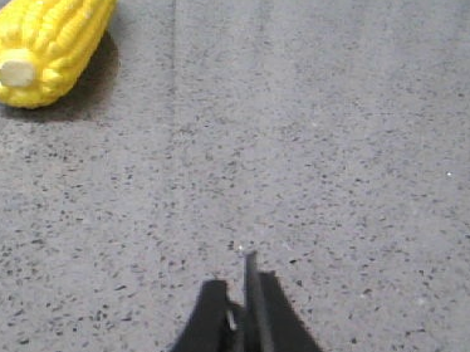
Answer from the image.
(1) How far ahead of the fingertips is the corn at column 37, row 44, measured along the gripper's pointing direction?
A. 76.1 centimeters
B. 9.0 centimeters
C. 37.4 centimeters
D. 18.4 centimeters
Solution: D
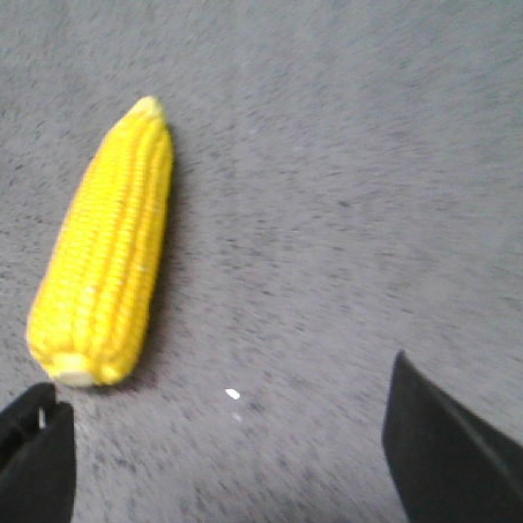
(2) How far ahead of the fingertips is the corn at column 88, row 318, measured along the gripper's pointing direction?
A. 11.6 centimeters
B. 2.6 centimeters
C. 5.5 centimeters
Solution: A
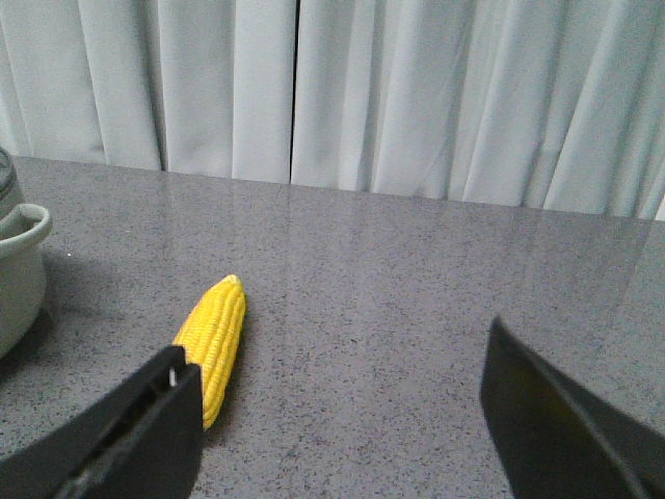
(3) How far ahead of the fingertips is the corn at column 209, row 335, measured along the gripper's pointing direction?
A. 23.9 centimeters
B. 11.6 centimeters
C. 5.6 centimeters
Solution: A
